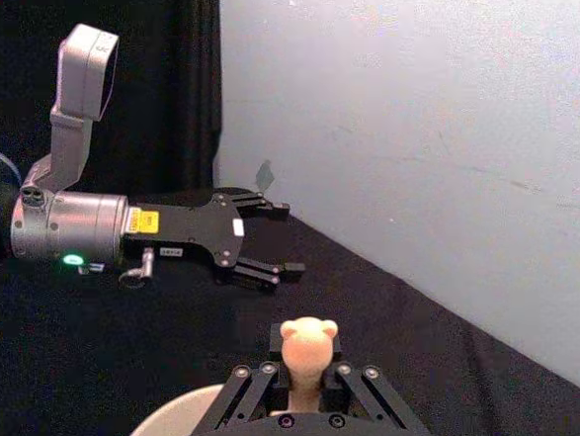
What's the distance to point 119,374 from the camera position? 35.0 cm
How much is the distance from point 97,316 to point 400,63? 47.9 cm
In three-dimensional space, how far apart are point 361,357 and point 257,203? 19.1 cm
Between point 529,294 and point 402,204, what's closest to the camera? point 529,294
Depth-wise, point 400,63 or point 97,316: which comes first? point 97,316
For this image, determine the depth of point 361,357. 40.2 cm
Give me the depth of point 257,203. 37.8 cm
